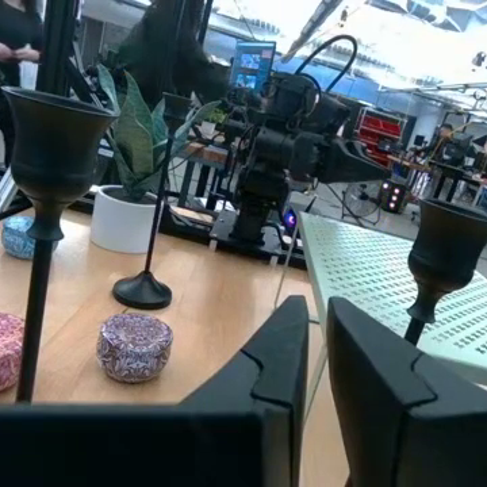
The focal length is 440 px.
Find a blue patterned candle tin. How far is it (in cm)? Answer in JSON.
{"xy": [20, 252], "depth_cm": 51.5}
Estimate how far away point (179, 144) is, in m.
0.63
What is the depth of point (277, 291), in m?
0.61
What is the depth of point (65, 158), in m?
0.14
